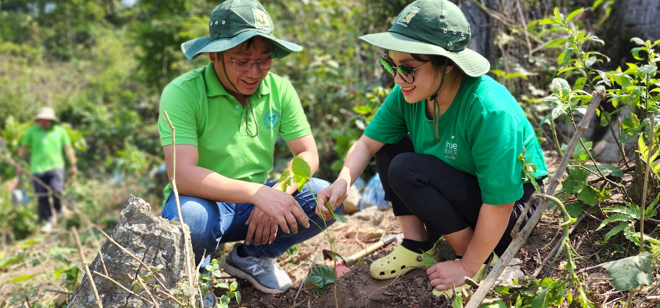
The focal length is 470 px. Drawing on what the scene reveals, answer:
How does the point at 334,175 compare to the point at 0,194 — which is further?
the point at 0,194

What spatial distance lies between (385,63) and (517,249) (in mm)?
808

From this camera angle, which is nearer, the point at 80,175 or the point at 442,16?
the point at 442,16

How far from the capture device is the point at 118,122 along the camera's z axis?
914cm

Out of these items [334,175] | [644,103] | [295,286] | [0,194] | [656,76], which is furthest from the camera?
[0,194]

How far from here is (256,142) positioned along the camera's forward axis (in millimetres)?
2282

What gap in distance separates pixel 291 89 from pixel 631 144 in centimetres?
219

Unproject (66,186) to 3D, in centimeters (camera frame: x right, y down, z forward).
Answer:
(-412, 51, 733)

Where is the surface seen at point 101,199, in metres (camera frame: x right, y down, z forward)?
(-3.32, 0.67, 6.79)

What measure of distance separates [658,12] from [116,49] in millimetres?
17621

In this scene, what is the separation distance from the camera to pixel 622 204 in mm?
1888

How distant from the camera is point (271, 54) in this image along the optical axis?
2.15 meters

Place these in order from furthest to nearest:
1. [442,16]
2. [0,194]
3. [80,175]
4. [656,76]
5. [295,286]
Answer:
[80,175], [0,194], [656,76], [295,286], [442,16]

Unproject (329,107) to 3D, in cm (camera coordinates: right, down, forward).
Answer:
(0, -54, 531)

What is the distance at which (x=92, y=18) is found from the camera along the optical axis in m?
22.8

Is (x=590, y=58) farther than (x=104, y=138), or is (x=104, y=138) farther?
(x=104, y=138)

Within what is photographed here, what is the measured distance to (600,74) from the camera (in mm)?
1905

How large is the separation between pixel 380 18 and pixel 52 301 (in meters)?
3.30

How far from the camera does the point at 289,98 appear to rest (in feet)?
7.84

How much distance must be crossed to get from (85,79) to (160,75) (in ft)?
27.3

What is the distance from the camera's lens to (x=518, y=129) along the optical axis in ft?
5.33

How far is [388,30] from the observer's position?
1.74m

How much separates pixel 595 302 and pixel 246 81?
1628 mm
